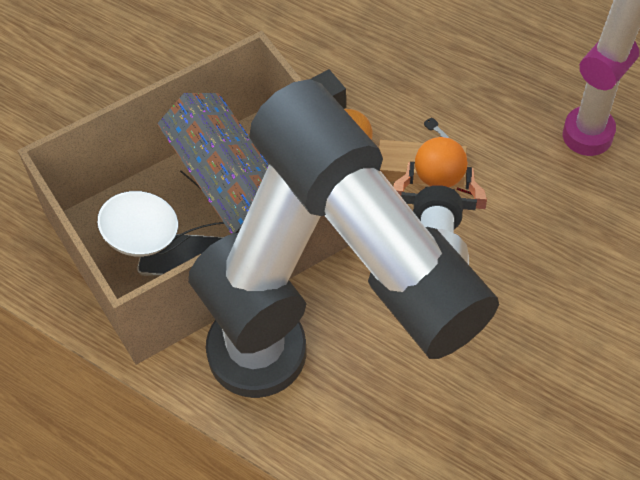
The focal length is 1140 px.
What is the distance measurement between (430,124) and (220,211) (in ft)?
1.410

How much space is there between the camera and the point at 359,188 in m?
1.275

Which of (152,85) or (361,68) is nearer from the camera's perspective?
(152,85)

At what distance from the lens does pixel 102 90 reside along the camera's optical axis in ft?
6.134

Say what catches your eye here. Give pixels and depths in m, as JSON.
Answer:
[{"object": "bowl", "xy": [137, 223], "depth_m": 1.650}]

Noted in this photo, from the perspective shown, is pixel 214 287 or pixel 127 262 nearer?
pixel 214 287

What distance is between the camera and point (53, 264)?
5.574 feet

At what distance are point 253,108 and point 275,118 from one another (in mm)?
557

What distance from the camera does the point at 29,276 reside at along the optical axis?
1.689 metres

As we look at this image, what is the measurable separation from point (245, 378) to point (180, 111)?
37.7 cm

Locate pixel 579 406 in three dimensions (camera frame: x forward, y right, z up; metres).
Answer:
(1.557, 0.355, -0.228)

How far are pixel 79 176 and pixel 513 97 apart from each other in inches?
27.48

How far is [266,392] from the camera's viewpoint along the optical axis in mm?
1562

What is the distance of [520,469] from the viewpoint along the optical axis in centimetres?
151.3

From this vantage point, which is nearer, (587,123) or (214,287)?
(214,287)

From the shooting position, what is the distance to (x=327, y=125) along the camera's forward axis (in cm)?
125.4

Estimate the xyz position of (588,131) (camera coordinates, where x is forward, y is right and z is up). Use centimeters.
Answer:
(174.5, 41.1, 16.6)

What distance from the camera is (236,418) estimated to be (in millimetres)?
1562
